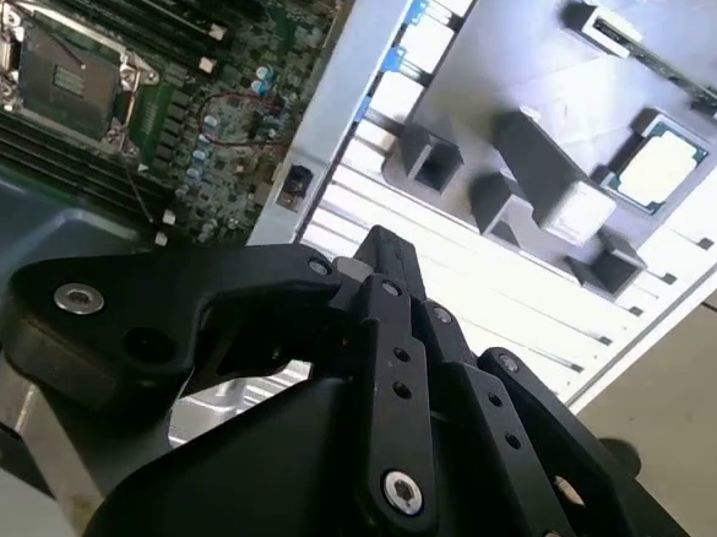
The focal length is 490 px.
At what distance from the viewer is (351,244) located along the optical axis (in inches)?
15.93

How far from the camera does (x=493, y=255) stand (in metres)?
0.406

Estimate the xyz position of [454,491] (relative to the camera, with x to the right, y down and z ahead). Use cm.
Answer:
(1.5, 3.4, 7.4)

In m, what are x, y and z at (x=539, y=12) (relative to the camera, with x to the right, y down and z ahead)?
(0.116, -0.163, 0.303)

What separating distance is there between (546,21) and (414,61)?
0.285ft

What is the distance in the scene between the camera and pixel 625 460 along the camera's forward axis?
1823 millimetres

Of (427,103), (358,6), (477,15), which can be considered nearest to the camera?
(358,6)

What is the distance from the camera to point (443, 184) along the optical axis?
0.329 meters

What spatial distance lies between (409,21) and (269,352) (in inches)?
5.86

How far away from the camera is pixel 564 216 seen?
22.5 centimetres

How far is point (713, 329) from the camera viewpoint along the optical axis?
1.458m

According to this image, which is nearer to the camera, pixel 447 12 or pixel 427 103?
pixel 447 12

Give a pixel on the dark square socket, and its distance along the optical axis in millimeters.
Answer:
(65, 80), 318 millimeters

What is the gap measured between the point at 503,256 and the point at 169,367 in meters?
0.371

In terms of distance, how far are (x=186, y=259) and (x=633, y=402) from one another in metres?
1.904

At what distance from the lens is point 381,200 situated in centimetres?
38.2

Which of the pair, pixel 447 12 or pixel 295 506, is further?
pixel 447 12

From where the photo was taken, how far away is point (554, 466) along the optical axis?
3.76 inches
